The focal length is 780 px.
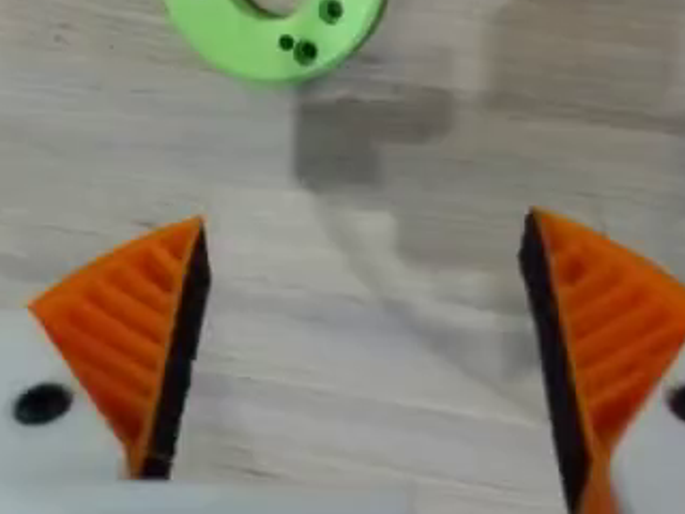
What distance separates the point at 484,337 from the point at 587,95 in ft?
0.385

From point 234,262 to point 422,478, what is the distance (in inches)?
5.59

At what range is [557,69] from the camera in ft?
1.025

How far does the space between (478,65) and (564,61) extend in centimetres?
3.4

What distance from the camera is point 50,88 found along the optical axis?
34.6 cm

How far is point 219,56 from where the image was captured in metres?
0.311

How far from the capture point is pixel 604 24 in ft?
0.995

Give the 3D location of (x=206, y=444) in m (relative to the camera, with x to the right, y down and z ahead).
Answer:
(-0.069, 0.094, 0.403)

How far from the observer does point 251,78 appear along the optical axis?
312 millimetres

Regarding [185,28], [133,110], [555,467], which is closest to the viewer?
[185,28]

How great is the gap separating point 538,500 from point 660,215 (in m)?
0.153

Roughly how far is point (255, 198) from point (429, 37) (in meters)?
0.104

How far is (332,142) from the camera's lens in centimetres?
33.7

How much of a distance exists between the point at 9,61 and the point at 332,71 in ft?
0.479

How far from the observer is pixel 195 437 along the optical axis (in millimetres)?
402

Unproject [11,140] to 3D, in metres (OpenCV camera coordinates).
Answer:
(-0.152, -0.054, 0.358)

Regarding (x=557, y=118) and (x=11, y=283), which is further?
(x=11, y=283)

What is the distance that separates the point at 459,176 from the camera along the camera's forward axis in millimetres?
334

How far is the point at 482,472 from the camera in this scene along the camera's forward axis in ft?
1.268

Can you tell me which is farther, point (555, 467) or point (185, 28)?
point (555, 467)

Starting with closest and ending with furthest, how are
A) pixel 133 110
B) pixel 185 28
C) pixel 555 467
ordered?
1. pixel 185 28
2. pixel 133 110
3. pixel 555 467

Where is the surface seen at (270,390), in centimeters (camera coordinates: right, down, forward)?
(-3.5, 6.5, 38.6)

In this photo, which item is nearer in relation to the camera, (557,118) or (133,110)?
(557,118)
